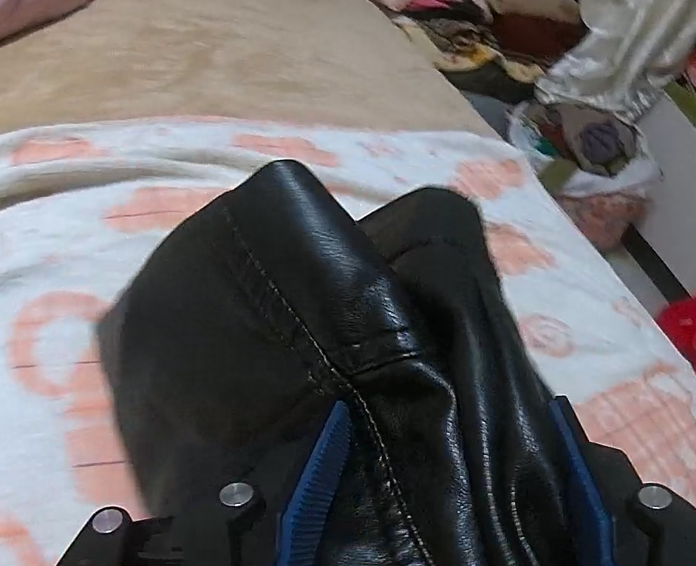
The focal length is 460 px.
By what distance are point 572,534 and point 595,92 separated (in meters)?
1.825

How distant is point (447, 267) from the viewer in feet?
0.415

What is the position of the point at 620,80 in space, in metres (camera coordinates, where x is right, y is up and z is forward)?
(1.002, 0.805, 1.392)

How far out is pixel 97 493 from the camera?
0.225 m

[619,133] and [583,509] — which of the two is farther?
[619,133]

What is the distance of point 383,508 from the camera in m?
0.094

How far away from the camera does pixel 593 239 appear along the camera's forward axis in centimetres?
141.0

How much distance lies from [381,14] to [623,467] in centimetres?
147.5

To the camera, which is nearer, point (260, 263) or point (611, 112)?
point (260, 263)

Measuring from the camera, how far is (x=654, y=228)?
150.7 centimetres

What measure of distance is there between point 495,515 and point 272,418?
0.067m

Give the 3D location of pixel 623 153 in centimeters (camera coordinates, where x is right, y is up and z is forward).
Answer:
(91.5, 45.8, 129.7)

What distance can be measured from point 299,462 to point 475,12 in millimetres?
1627

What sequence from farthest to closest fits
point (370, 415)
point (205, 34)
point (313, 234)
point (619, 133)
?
point (619, 133), point (205, 34), point (313, 234), point (370, 415)

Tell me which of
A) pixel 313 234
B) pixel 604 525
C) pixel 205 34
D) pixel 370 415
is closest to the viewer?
pixel 604 525

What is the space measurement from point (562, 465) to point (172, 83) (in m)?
0.689

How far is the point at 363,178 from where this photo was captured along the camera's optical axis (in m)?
0.519

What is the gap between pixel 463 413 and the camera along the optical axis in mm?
97

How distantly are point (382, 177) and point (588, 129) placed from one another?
1.183m

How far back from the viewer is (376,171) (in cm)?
54.4

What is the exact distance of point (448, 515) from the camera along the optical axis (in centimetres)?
8.6

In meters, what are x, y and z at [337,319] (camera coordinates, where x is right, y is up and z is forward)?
(-0.003, -0.010, 0.118)

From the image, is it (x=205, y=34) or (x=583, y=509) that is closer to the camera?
(x=583, y=509)
